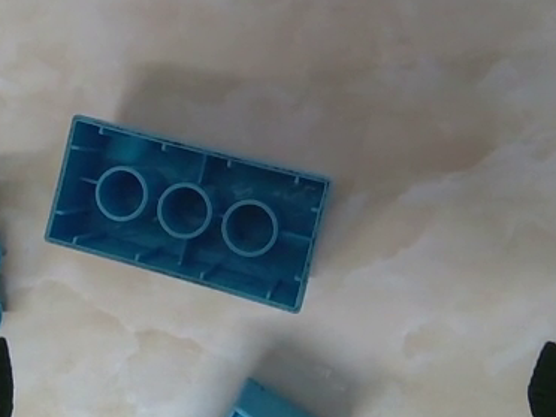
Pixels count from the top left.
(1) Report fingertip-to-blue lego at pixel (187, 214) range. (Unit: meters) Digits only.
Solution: 0.057
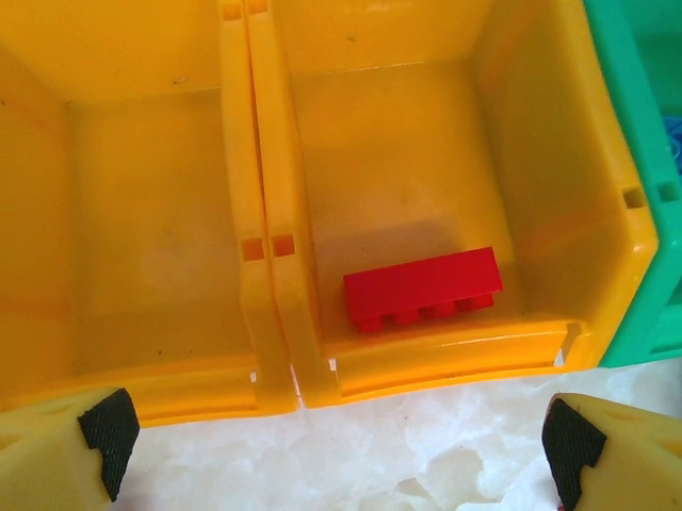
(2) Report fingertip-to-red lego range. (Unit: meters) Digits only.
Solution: 0.089
